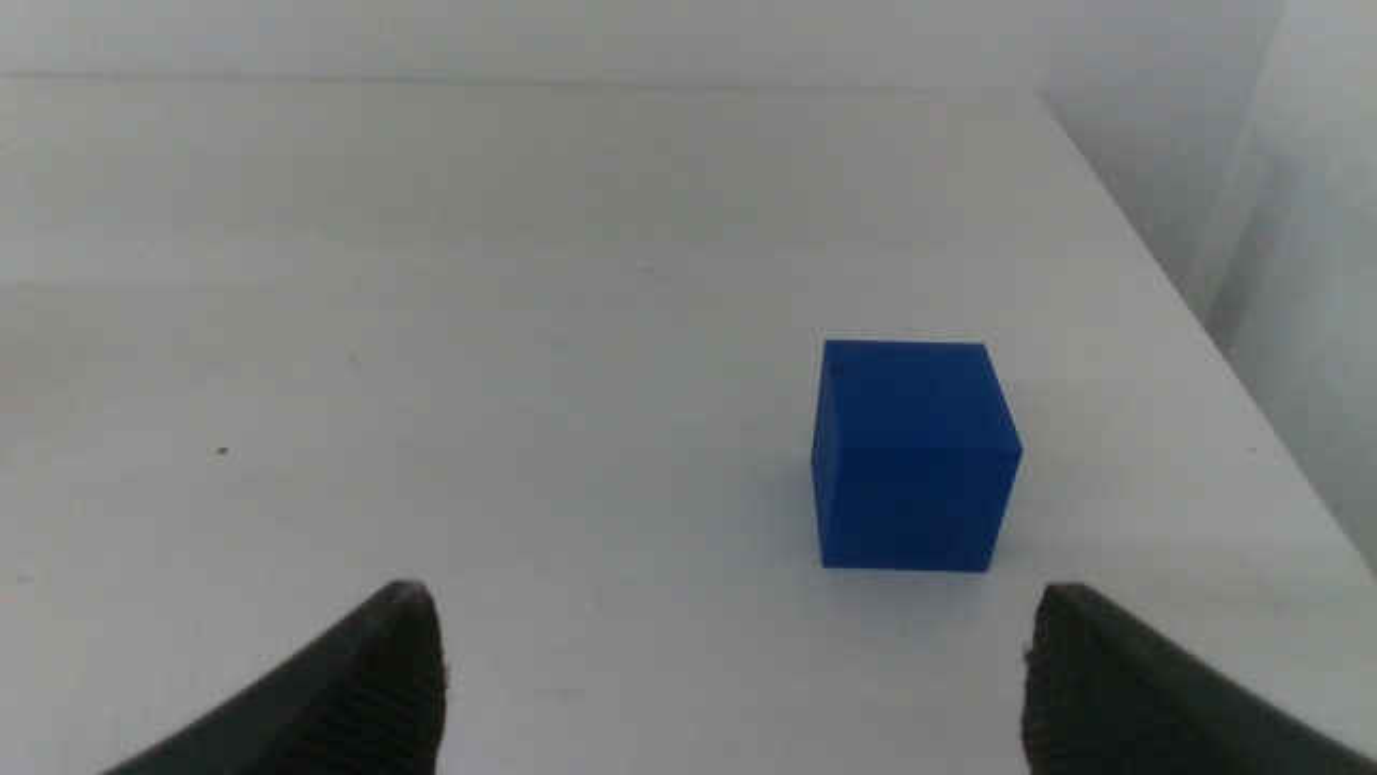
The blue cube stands 0.055 m high.
